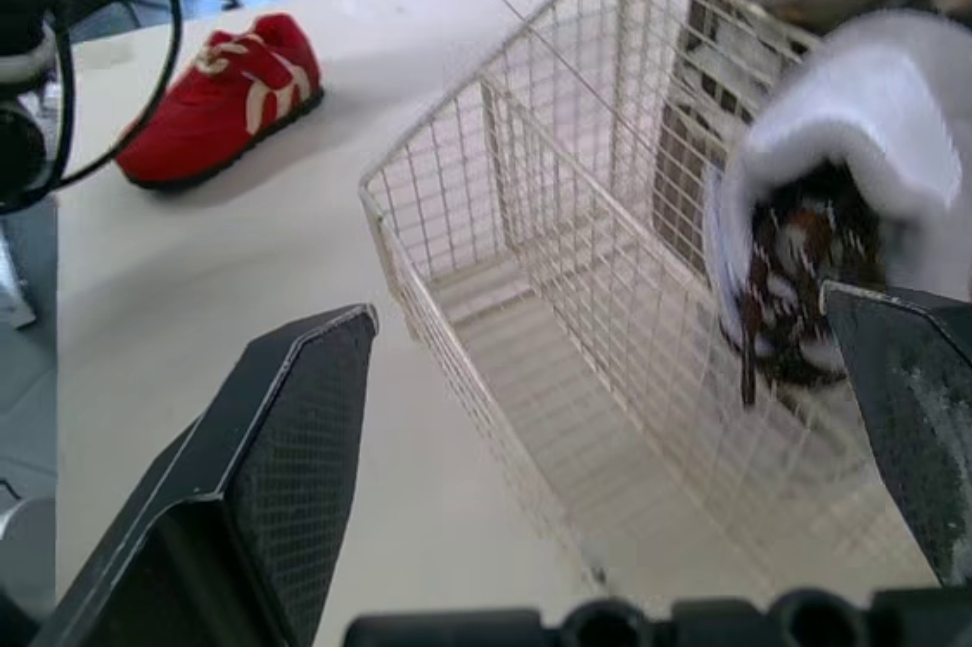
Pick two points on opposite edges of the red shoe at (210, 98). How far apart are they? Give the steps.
Physical size ~ 7.2 cm
Endpoints: (190, 69), (246, 151)
Apparent size = sqrt((246 - 190)**2 + (151 - 69)**2) = 99 px
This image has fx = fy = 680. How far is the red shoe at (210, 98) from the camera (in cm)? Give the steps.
Distance = focal length * physical size / apparent size = 680 * 7.2 / 99 = 49.5 cm
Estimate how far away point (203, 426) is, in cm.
6.7
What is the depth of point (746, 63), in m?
0.241
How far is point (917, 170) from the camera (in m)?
0.127
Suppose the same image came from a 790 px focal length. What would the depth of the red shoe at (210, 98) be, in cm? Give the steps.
Distance = focal length * physical size / apparent size = 790 * 7.2 / 99 = 57.5 cm
